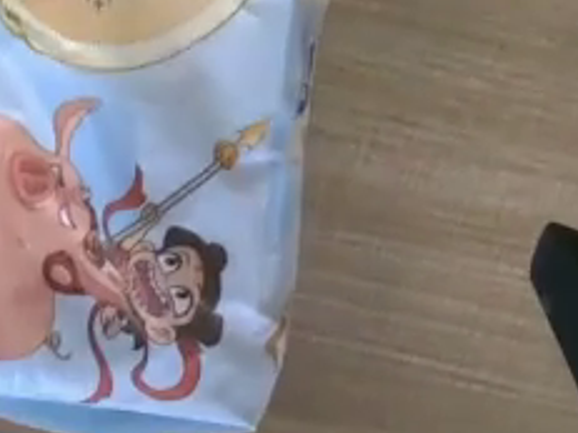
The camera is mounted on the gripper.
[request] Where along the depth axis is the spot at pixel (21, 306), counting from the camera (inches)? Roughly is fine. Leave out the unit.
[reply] 6
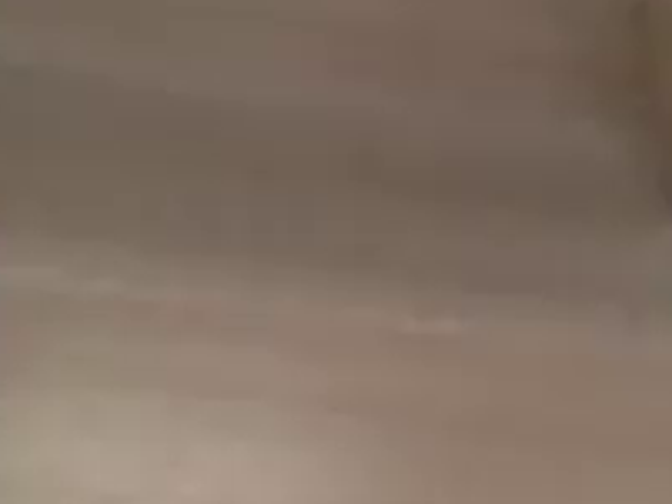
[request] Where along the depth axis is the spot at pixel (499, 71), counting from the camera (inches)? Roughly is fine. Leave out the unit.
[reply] 22
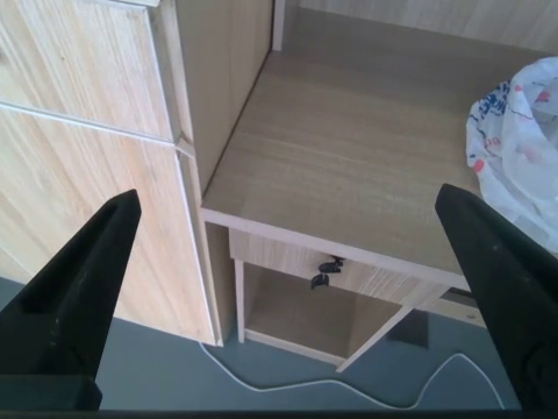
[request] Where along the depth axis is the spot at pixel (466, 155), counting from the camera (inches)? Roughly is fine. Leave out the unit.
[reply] 20
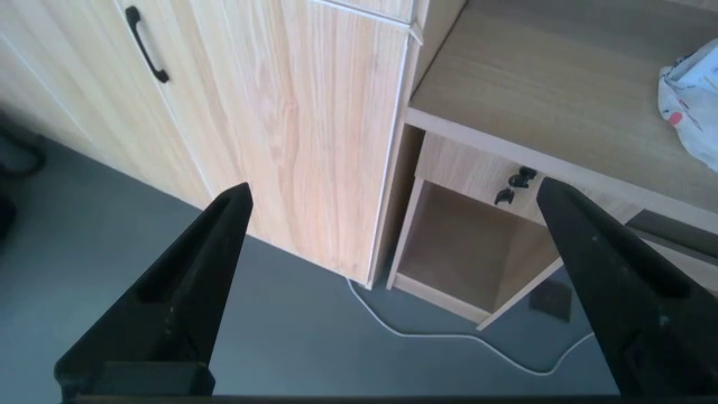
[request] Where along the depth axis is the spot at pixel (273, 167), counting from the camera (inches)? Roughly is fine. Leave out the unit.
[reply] 27
